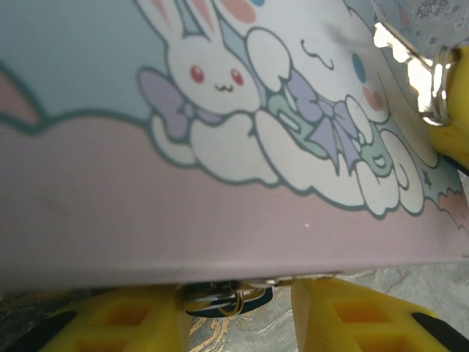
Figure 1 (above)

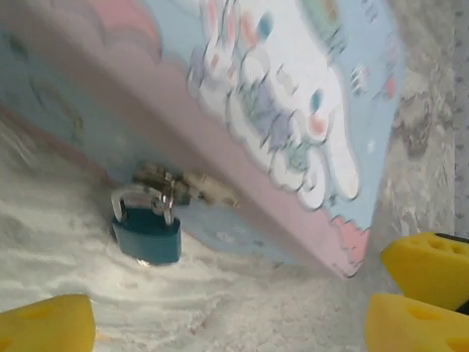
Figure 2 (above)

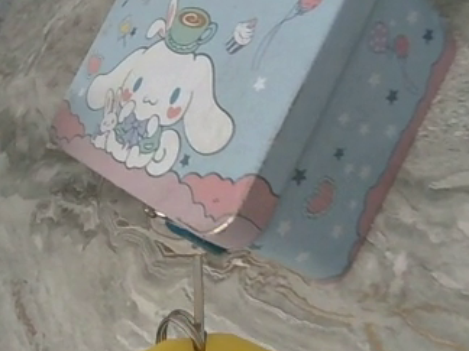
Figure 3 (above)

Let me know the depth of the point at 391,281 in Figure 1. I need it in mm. 202 millimetres
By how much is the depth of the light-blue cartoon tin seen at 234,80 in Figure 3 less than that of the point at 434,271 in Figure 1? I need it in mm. 40 millimetres
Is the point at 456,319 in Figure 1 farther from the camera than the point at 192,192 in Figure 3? yep
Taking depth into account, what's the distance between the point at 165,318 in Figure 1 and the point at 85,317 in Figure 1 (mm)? 17 millimetres
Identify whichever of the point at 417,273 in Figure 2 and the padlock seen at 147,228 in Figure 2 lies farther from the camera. the point at 417,273 in Figure 2
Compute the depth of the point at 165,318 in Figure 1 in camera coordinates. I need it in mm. 64 millimetres
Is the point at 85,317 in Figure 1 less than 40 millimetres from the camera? nope
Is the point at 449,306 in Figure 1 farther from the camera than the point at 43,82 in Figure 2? yep
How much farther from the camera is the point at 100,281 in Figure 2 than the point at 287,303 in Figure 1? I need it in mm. 25 millimetres
